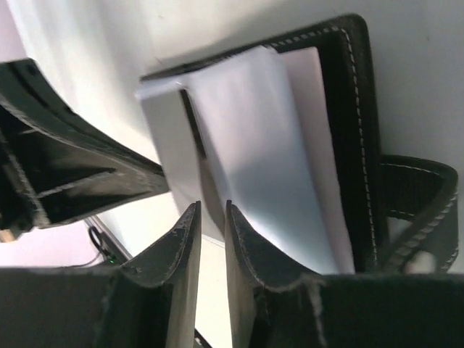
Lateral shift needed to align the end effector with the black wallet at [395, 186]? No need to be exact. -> 2 in right
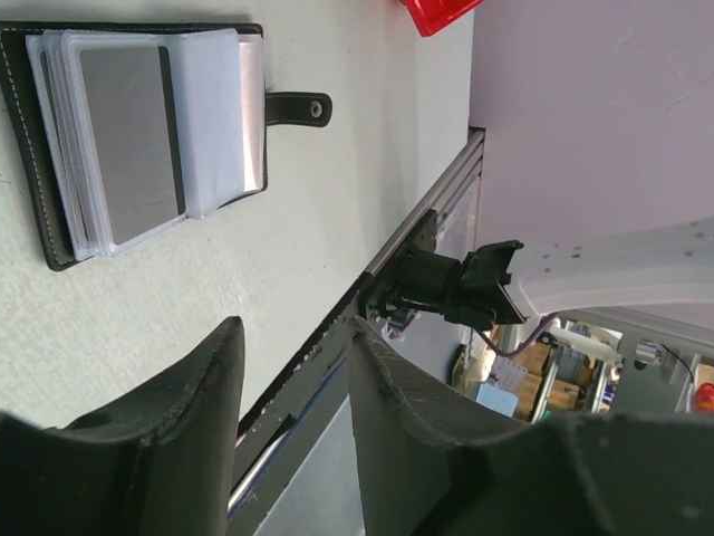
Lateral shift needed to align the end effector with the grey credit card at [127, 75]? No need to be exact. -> 3 in left
